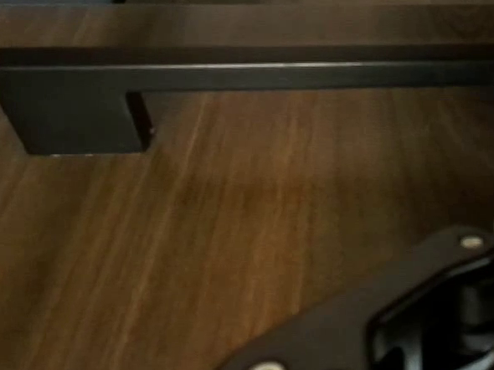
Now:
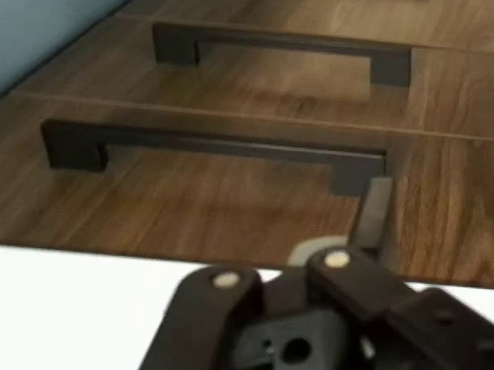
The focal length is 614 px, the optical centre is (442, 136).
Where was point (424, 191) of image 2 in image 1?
out of view
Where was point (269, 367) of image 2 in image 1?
on the gripper
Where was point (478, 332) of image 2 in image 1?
on the gripper
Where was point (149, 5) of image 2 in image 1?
out of view
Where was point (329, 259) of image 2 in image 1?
on the gripper
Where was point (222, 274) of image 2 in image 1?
on the gripper
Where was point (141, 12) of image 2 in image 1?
out of view
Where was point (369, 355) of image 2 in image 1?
on the gripper
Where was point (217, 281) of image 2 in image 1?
on the gripper
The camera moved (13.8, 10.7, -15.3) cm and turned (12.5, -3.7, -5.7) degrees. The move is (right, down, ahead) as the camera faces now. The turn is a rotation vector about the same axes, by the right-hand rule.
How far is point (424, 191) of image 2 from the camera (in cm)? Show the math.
In image 1: out of view, so can't triangulate
Depth by eye ≈ 42.3 cm
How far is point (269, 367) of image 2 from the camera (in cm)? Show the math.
In image 1: it moves with the camera, so can't triangulate
Depth by eye ≈ 11.2 cm
